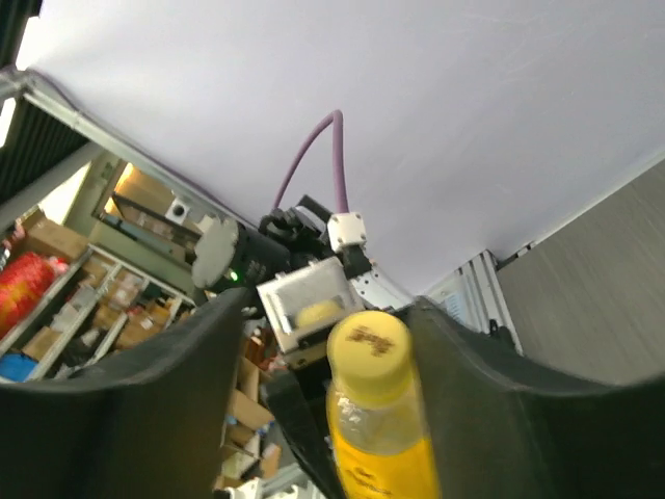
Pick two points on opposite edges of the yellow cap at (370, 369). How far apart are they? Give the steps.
Physical size ≈ 3.7 cm
Edges: (367, 311), (372, 407)
Size in pixels = √((372 - 367)² + (407 - 311)²) = 96 px
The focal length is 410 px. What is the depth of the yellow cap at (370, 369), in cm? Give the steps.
Distance = focal length × physical size / size in pixels = 410 × 3.7 / 96 = 15.8 cm
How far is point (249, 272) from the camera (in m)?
0.284
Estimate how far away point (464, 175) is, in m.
0.788
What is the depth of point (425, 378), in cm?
11.8
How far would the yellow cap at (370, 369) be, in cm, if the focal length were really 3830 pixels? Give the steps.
Distance = focal length × physical size / size in pixels = 3830 × 3.7 / 96 = 147.6 cm
